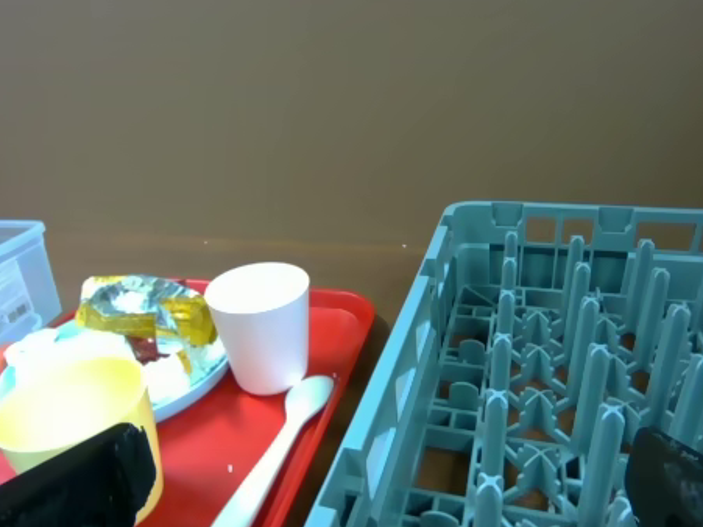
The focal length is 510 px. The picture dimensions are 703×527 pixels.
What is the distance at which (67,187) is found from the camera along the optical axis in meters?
0.750

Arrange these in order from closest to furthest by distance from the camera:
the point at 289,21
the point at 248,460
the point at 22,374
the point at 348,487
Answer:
1. the point at 348,487
2. the point at 248,460
3. the point at 22,374
4. the point at 289,21

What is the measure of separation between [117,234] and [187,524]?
559 millimetres

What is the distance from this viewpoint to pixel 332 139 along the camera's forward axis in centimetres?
61.2

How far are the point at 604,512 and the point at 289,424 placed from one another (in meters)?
0.202

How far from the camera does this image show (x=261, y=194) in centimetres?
67.0

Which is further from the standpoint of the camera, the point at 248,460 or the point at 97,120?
the point at 97,120

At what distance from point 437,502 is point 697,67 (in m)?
0.488

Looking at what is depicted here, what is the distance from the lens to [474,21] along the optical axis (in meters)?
0.518

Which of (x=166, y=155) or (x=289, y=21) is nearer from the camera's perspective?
(x=289, y=21)

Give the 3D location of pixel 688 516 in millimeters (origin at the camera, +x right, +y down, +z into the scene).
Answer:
(51, 39, 73)

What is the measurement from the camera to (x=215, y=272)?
0.623 m

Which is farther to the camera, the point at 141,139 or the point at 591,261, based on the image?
the point at 141,139

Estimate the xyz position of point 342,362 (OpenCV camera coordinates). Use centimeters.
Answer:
(-0.7, 8.2, 42.2)

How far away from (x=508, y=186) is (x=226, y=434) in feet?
1.340

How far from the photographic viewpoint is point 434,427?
331 mm

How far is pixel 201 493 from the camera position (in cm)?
31.3

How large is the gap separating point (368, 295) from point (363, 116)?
0.697 feet

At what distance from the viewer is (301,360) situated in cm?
38.6

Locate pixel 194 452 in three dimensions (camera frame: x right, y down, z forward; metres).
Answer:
(-0.105, 0.127, 0.345)

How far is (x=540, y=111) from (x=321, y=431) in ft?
1.344

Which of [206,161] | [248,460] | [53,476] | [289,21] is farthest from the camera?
[206,161]

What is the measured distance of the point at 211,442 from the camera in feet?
1.155
